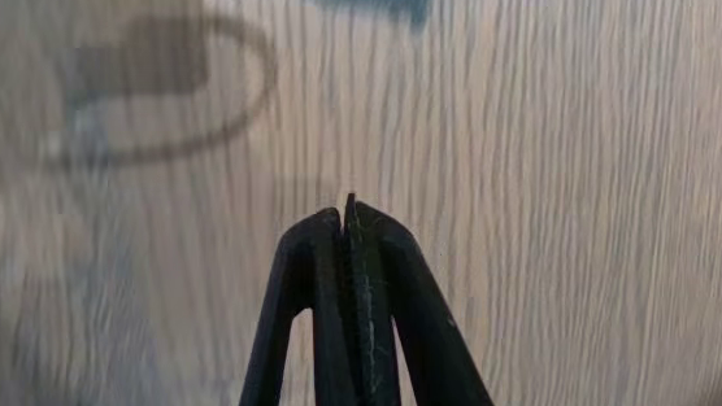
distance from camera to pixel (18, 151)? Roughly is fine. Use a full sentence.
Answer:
Pixel (18, 151) sits 0.35 meters from the camera.
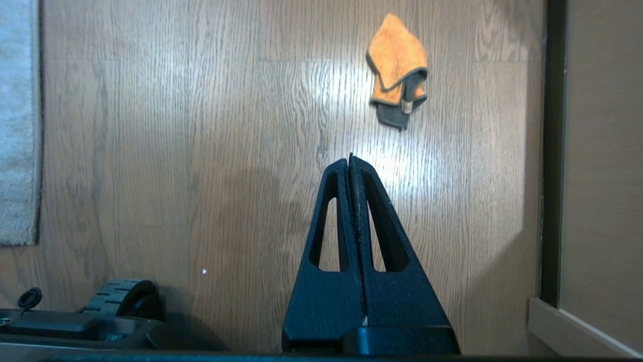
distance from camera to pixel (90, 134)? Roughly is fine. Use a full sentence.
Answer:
Pixel (90, 134) sits 0.59 meters from the camera.
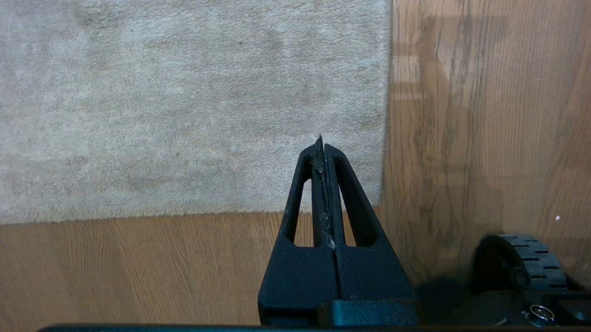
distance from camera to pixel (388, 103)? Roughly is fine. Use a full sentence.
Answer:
Pixel (388, 103) sits 0.47 meters from the camera.
